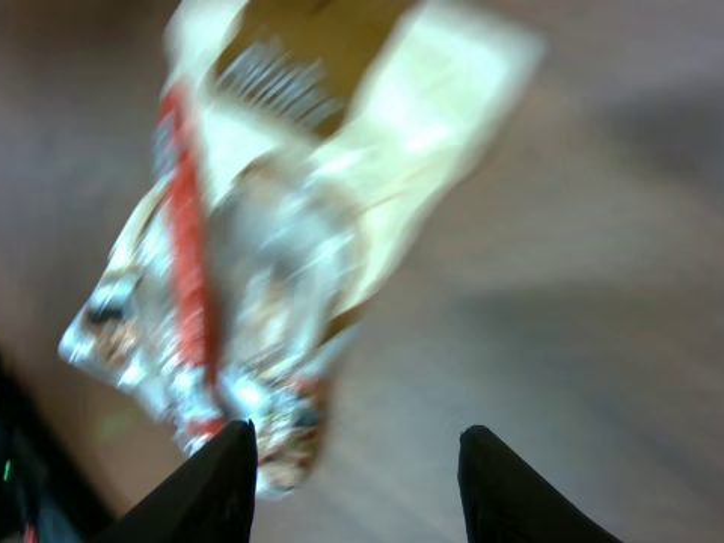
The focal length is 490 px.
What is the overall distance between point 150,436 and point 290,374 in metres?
0.15

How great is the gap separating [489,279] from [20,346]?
0.39 m

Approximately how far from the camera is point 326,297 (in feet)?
0.65

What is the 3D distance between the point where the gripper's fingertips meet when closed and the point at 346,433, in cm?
13.6

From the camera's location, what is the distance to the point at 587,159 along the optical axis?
15.6 centimetres

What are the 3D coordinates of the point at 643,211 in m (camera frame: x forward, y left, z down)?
(0.150, -0.087, -0.018)

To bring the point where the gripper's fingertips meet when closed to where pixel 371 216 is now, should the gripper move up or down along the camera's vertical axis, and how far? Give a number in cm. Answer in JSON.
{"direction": "up", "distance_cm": 5.6}

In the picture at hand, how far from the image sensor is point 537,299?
0.17 metres

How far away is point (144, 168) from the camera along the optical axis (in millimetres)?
275

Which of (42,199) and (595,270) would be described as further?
(42,199)

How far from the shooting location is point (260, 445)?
0.731 ft

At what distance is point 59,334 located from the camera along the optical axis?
35.3 centimetres

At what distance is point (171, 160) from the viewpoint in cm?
21.7

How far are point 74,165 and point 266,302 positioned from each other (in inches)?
7.76

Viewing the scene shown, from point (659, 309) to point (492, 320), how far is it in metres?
0.05

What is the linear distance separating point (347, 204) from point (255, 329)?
0.07m

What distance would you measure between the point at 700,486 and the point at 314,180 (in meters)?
0.17

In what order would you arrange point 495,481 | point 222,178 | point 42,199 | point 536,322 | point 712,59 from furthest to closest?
point 42,199, point 222,178, point 536,322, point 712,59, point 495,481

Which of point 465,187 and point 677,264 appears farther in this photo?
point 465,187

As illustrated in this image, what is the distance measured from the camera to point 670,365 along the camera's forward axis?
15.2cm

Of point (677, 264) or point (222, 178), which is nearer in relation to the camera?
point (677, 264)

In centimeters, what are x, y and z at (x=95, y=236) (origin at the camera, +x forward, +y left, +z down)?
(30.9, 16.9, -2.3)

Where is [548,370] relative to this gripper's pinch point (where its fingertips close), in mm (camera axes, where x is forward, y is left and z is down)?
(78, -66, 0)

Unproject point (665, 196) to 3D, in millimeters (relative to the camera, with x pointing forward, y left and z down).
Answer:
(147, -92, -23)

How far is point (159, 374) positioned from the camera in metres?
0.24

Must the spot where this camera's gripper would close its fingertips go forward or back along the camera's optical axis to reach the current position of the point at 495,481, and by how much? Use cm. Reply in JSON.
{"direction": "back", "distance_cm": 2.4}

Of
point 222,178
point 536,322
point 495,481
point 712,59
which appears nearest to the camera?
point 495,481
